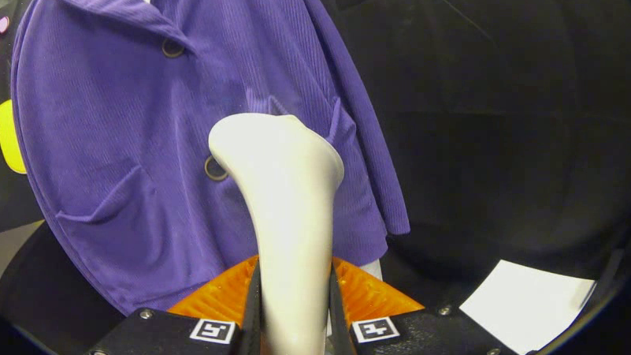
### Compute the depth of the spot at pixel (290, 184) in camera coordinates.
About 0.129 m from the camera.

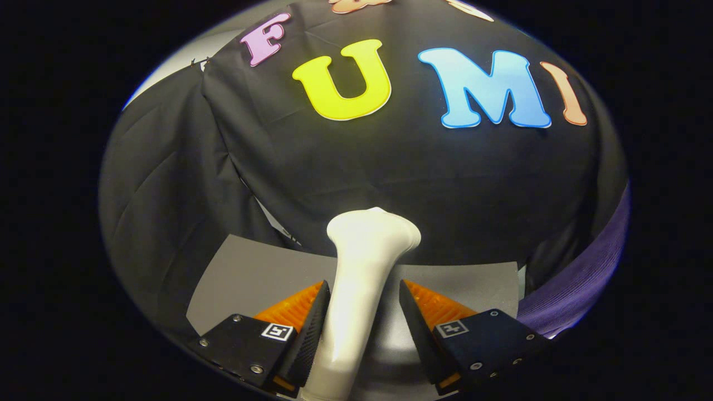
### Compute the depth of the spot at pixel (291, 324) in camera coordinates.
About 0.073 m from the camera.

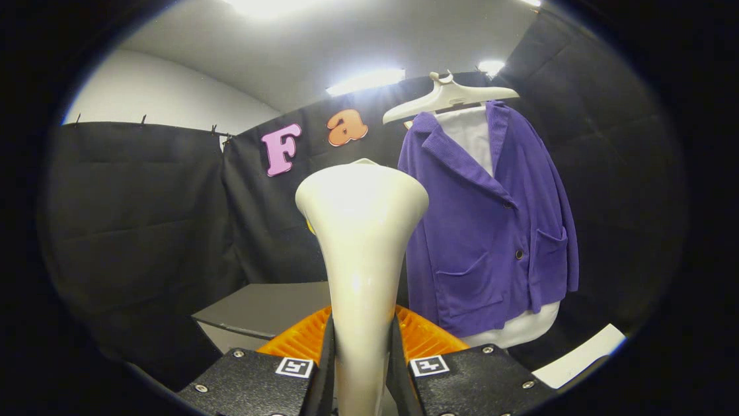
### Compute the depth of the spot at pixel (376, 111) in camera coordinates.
About 1.109 m from the camera.

